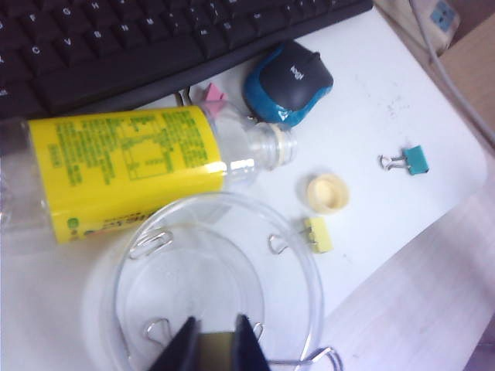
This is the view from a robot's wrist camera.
How much distance separates the camera from the power strip (metres)? Digits only. 0.52
